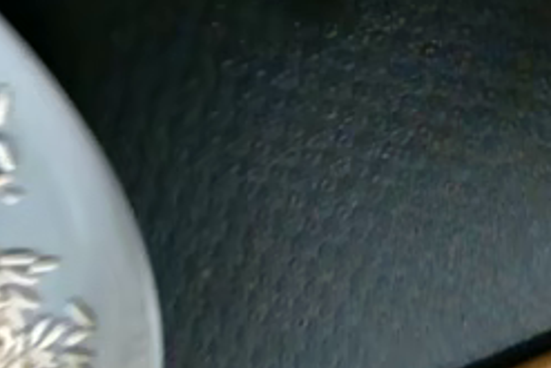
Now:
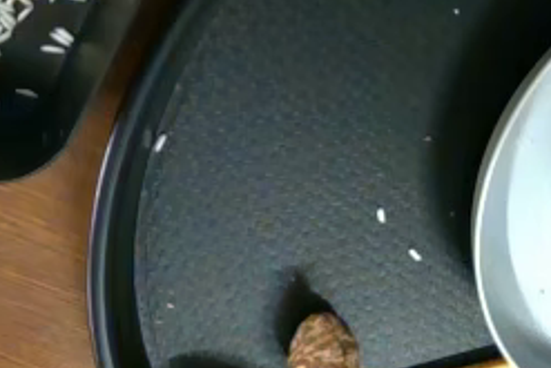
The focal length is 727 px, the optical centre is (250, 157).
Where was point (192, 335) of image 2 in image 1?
out of view
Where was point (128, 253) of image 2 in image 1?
out of view
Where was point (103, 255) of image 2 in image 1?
out of view
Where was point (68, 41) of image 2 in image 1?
out of view
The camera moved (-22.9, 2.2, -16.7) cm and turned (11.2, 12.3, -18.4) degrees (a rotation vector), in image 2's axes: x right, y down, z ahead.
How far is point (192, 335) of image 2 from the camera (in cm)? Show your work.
In image 1: out of view, so can't triangulate
Depth by eye ≈ 27.6 cm
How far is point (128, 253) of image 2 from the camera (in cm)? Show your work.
In image 1: out of view, so can't triangulate
Depth by eye ≈ 25.6 cm
